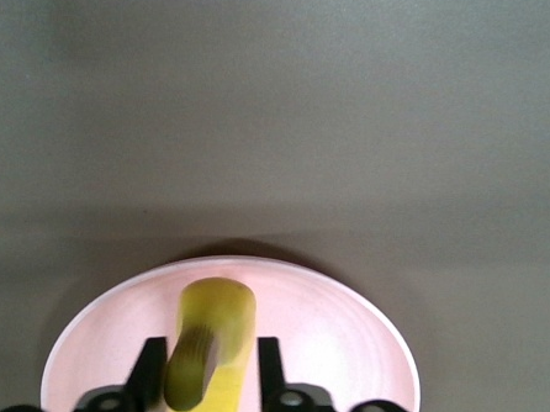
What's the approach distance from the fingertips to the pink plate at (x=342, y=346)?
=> Looks like 81 mm.
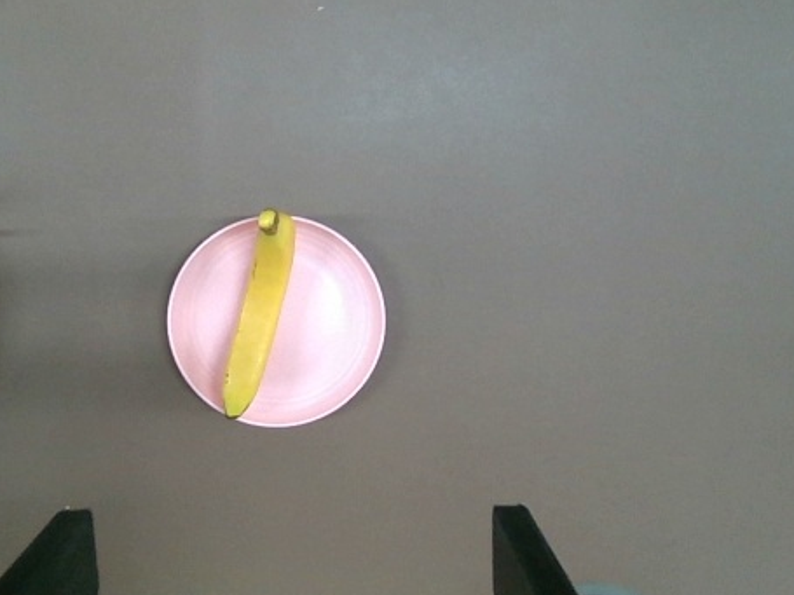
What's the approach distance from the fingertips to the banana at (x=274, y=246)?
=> Looks like 436 mm.
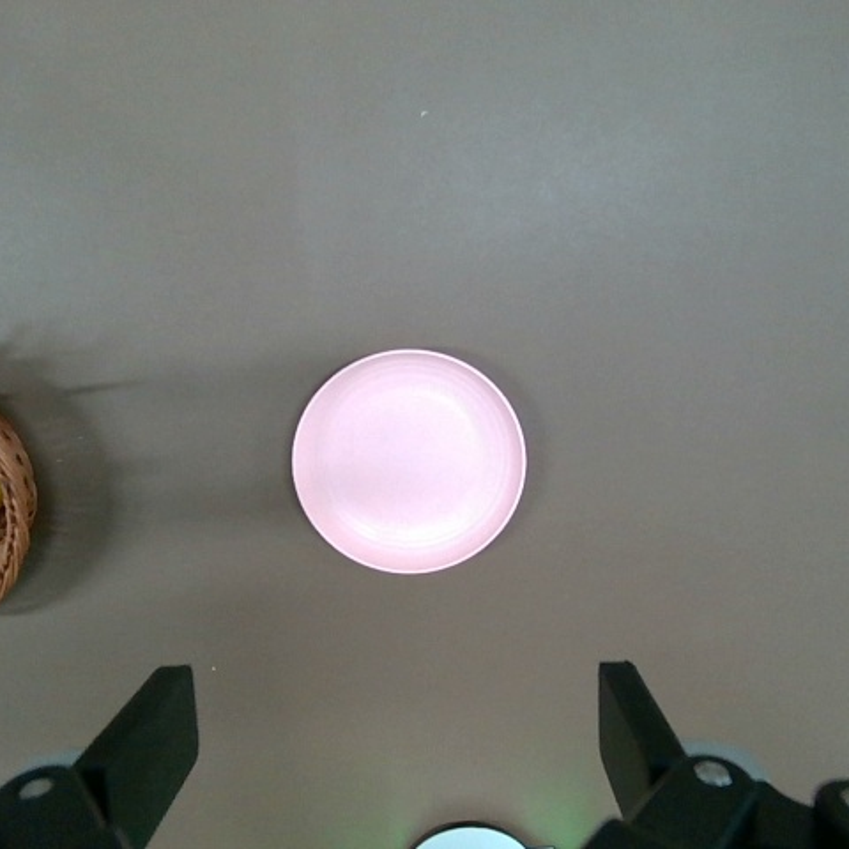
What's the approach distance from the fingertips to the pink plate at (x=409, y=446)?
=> Looks like 431 mm.
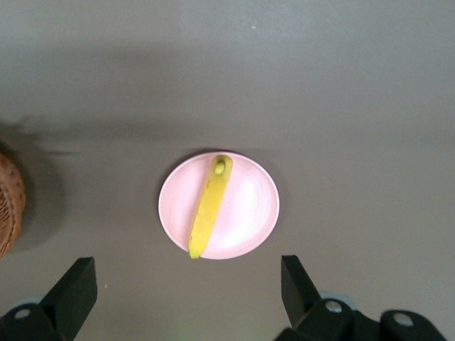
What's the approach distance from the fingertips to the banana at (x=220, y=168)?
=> Looks like 326 mm.
